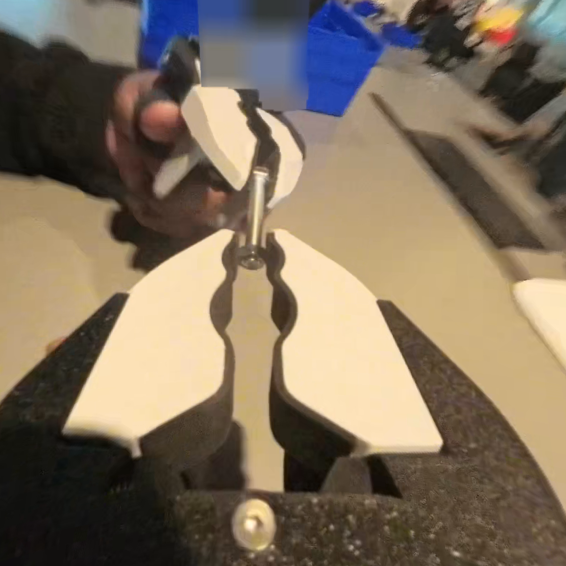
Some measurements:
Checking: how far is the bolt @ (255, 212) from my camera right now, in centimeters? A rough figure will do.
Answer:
approximately 14 cm
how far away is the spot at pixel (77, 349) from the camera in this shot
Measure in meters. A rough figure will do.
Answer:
approximately 0.08 m
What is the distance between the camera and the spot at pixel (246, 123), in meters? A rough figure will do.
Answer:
approximately 0.16 m
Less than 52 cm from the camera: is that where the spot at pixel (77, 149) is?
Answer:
yes
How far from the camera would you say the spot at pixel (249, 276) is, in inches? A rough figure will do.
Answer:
approximately 11 in
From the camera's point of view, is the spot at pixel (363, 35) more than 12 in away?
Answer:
yes
